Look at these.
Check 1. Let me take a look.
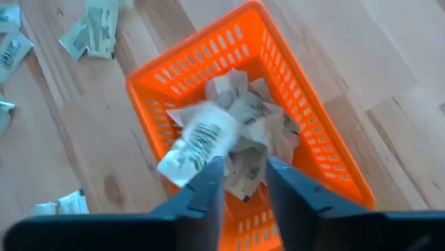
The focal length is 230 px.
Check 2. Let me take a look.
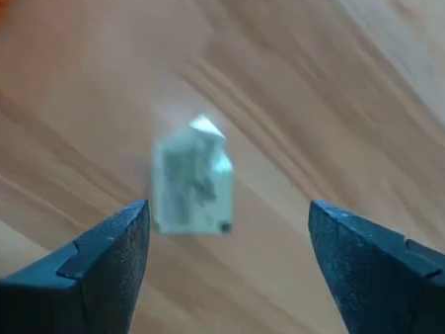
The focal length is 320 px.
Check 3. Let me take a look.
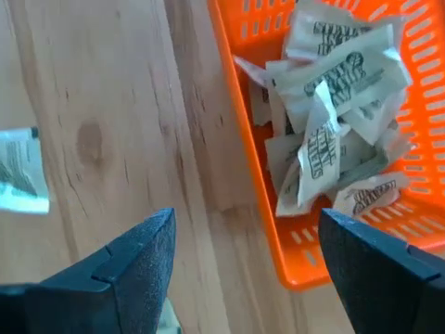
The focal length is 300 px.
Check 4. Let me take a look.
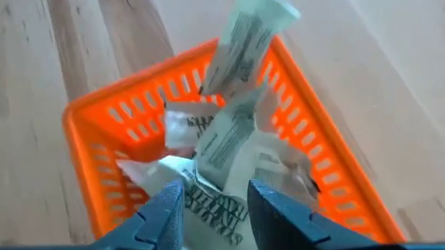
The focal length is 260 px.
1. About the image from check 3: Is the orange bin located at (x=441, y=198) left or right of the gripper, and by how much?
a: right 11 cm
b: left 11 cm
a: right 11 cm
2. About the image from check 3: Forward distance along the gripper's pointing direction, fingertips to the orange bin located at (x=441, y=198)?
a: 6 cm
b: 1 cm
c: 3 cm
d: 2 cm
a: 6 cm
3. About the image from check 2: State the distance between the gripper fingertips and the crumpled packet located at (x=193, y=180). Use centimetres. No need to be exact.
4 cm
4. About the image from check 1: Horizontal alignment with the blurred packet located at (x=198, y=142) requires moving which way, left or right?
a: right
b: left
b: left
